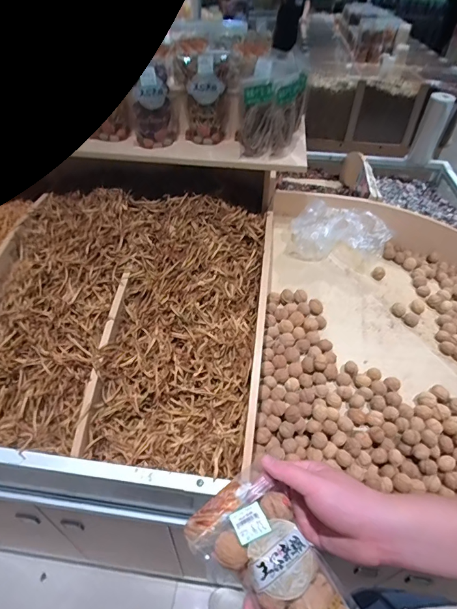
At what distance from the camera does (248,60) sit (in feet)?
2.346

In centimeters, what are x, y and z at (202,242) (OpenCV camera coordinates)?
(-5.8, -13.6, 80.1)

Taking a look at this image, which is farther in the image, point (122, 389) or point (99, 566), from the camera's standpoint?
point (99, 566)

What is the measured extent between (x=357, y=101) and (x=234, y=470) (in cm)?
212.9

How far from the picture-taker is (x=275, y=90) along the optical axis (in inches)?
27.19

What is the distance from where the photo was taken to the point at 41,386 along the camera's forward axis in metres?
0.687

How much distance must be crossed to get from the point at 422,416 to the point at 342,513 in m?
0.470

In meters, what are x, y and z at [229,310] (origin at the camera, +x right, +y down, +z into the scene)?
(0.002, 0.013, 0.761)

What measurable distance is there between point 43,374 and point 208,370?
31.3 cm

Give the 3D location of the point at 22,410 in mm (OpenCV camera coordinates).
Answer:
(-386, 198, 686)

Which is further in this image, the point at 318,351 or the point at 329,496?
the point at 318,351

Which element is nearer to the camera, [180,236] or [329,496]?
[329,496]

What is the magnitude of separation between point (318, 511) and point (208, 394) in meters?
0.354

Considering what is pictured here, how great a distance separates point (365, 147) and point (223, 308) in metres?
2.043

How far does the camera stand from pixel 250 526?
0.361 m

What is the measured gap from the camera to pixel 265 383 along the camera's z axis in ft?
2.502

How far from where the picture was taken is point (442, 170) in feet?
4.764

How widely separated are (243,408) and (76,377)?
0.325 m

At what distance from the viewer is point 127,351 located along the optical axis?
0.717m

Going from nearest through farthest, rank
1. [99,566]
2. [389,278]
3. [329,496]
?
1. [329,496]
2. [389,278]
3. [99,566]

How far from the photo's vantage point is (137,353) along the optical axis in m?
0.713

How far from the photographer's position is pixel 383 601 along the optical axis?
55.5 cm

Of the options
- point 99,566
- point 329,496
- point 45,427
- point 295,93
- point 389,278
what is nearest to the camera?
point 329,496
